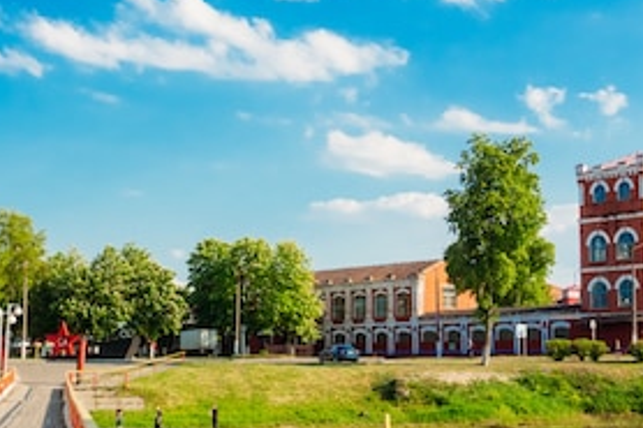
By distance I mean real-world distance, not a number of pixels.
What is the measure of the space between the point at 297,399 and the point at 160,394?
7.04 metres

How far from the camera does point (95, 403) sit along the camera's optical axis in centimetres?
5212

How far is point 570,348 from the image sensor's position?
66712mm

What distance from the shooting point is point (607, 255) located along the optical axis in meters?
73.6

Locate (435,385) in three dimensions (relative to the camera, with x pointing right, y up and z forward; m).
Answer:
(6.34, -9.45, 58.64)

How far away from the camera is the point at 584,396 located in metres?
59.1

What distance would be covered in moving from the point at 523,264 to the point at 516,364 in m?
6.07

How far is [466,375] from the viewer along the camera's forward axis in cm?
6031

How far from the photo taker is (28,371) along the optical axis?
73580mm

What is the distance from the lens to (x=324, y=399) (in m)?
56.9

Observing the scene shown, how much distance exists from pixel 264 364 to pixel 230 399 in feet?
31.8

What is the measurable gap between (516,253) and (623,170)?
14.1 meters

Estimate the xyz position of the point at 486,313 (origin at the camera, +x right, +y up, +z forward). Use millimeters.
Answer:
(10278, -6182, 65779)

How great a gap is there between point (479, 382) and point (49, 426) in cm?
3050

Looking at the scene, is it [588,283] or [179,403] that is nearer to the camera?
[179,403]

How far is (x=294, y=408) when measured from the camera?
182 ft

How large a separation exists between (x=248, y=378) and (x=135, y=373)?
7.36m

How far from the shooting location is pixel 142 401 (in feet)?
178

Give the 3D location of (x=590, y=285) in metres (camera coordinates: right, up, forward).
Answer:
(19.08, -5.09, 74.61)
